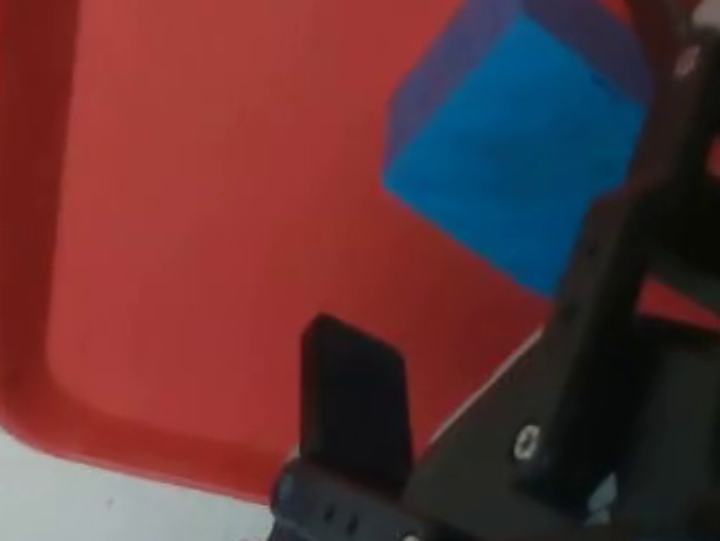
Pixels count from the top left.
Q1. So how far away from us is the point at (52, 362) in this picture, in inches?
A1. 15.4 inches

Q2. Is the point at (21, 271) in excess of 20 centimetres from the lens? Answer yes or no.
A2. yes

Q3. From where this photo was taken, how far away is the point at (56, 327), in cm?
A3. 38.6 centimetres

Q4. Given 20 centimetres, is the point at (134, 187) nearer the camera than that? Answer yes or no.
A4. no

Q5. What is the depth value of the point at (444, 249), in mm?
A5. 364 millimetres

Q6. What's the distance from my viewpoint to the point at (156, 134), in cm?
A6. 35.2 centimetres

